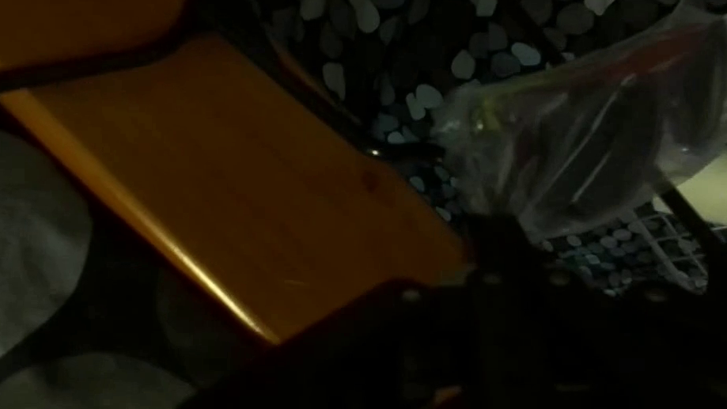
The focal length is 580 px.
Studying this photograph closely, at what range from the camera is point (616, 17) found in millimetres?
797

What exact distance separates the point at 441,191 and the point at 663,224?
0.439m

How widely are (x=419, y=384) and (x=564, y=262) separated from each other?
1119mm

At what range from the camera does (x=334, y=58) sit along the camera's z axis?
115.6cm

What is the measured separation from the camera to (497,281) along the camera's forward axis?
125 millimetres

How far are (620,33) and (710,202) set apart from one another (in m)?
0.466

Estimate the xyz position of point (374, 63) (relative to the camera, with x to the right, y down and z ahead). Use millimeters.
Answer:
(21, -266, 1086)

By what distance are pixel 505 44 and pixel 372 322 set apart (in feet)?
2.897

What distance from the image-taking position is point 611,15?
0.797 metres

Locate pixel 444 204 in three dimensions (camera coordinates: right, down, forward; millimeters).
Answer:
(179, 0, 1264)

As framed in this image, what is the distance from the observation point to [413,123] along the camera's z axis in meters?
1.141

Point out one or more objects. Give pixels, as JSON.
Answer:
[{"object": "sun glasses", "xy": [618, 144]}, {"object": "wooden bunk rail", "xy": [229, 164]}, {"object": "clear plastic packet", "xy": [561, 140]}]

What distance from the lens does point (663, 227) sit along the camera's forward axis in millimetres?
971

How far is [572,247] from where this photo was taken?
1.133 m

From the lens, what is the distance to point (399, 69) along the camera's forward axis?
1068mm
